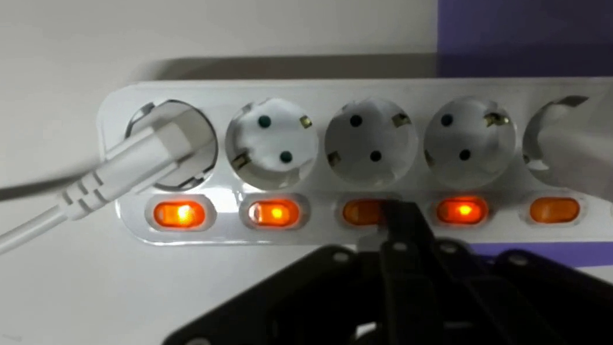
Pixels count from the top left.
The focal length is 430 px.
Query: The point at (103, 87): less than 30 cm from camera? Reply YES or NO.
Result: YES.
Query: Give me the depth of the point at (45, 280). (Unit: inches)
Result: 9.4 in.
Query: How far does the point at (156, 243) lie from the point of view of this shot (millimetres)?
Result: 197 mm.
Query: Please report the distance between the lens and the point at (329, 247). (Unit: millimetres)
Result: 122 mm.
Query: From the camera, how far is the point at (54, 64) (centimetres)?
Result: 21.4 cm.
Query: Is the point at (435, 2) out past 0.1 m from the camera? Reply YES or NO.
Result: YES.
